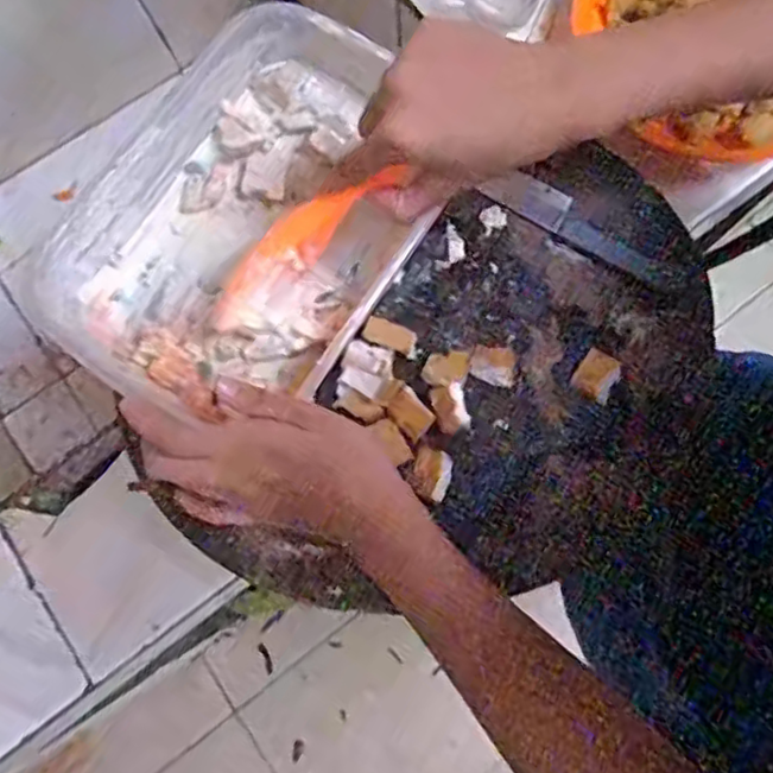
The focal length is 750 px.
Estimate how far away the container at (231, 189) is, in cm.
46.0
